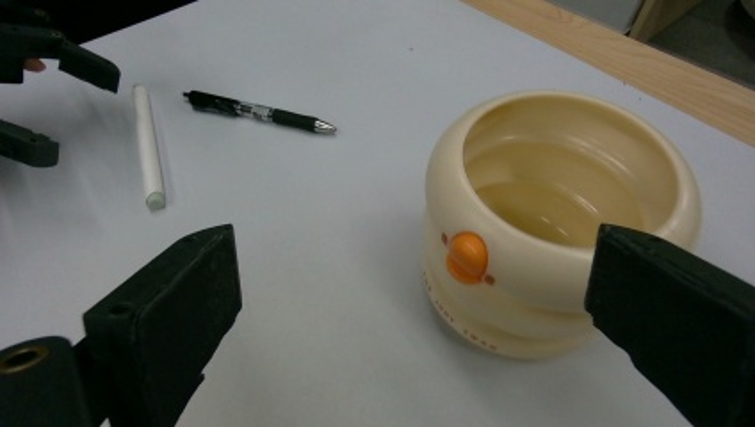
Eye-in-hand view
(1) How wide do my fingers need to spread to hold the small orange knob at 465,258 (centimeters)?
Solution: 1.5 cm
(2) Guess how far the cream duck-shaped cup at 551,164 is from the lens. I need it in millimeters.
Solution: 193 mm
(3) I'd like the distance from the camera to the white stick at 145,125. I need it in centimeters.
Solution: 31.4 cm
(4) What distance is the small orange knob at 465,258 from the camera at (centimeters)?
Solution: 14.0 cm
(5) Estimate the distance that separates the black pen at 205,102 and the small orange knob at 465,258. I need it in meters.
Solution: 0.279 m
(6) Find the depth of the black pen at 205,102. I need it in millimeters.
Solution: 326 mm
